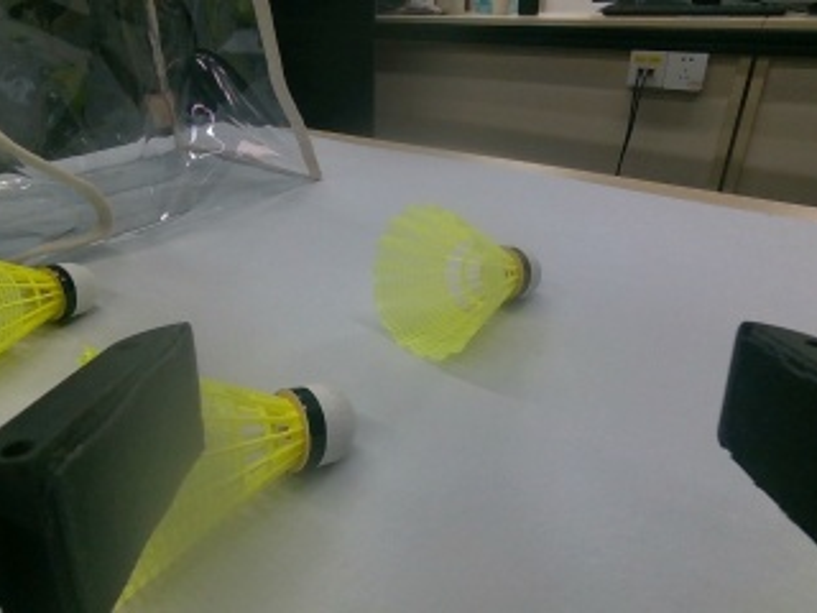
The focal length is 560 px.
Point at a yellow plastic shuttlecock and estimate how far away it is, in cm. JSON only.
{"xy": [435, 289], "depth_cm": 25.9}
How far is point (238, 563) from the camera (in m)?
0.154
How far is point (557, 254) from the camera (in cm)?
32.7
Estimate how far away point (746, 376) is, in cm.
8.7
